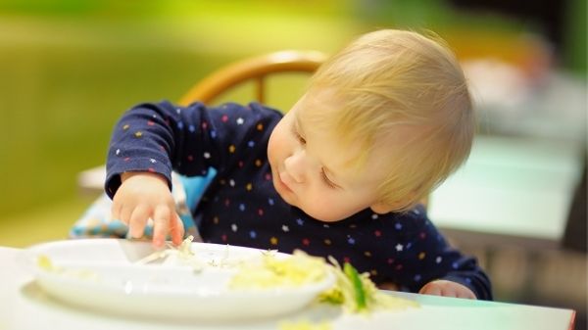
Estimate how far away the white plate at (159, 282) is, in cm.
110.3
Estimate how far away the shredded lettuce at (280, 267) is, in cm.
114.1
